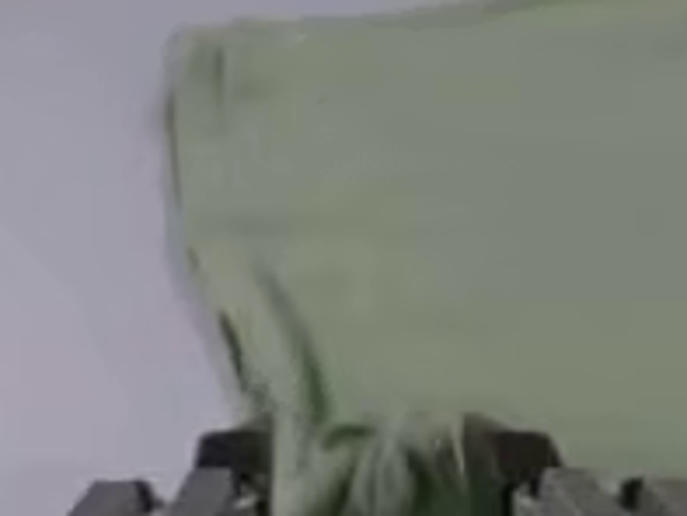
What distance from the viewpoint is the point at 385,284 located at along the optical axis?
360 millimetres

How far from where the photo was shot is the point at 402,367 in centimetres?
32.9

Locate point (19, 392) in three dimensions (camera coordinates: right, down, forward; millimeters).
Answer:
(-98, 40, 346)

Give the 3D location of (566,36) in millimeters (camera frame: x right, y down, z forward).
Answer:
(92, -92, 474)

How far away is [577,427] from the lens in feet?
1.005

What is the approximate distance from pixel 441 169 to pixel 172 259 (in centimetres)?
9.9

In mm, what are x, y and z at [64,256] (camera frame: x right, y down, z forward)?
(-97, -1, 398)

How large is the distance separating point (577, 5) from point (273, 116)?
14.7 centimetres

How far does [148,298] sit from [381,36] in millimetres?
173

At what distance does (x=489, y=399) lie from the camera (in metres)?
0.316

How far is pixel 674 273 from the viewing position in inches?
13.94

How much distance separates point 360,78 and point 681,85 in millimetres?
124

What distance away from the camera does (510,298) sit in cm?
35.0

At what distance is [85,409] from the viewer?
33.7 centimetres

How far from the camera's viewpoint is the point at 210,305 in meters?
0.366

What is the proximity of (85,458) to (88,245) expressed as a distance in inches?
4.01

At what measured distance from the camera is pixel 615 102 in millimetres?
436
